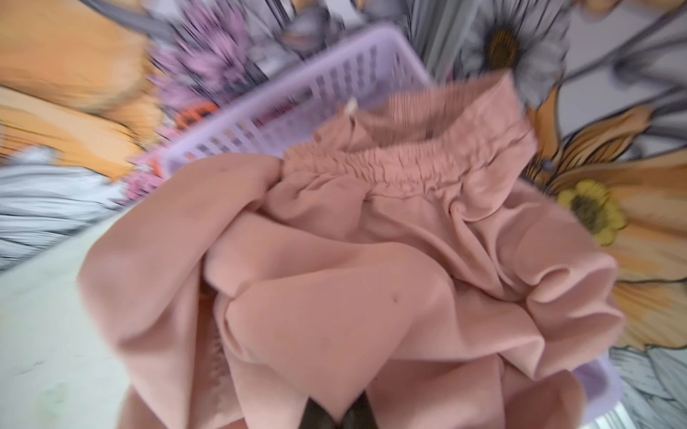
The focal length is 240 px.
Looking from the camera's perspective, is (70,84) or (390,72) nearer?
(70,84)

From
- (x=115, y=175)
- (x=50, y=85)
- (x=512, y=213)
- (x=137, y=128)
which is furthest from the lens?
(x=115, y=175)

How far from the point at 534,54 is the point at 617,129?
0.088 metres

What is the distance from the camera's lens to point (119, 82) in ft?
0.650

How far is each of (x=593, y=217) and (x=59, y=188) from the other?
1.780ft

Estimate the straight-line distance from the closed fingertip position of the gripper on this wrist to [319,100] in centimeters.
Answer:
24.5

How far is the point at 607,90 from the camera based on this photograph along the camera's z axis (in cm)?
17.5

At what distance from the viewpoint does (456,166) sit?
0.468ft

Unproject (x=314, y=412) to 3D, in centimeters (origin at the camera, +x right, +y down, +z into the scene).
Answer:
(-0.6, 4.6, 6.3)

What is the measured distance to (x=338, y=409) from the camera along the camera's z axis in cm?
6.8

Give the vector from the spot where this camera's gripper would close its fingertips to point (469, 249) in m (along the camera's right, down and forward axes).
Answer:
(0.074, -0.039, 0.038)

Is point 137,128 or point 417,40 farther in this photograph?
point 417,40

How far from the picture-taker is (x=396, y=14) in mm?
255

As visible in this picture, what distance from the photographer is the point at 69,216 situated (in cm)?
30.9

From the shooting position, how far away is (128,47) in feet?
0.594

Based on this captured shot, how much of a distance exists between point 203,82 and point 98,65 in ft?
0.238

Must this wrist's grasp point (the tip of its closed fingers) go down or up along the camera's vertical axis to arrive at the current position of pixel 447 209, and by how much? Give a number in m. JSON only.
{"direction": "up", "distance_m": 0.060}

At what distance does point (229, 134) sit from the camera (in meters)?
0.243

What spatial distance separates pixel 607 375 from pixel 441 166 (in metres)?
0.185

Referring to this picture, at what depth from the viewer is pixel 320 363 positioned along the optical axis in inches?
3.03

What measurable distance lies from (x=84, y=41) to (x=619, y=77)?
36.9 cm

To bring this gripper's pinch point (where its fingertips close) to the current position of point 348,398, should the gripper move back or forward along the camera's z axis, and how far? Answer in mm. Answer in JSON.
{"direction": "back", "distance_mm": 26}

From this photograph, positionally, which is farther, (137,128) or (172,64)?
(137,128)

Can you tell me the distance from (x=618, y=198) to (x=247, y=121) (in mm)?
332

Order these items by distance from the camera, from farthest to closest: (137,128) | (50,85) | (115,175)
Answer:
(115,175), (137,128), (50,85)

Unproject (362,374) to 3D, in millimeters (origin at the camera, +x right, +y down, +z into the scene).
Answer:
(8, 44, 76)

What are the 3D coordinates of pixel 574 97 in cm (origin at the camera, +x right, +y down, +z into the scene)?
(19.3, -9.9, 19.6)
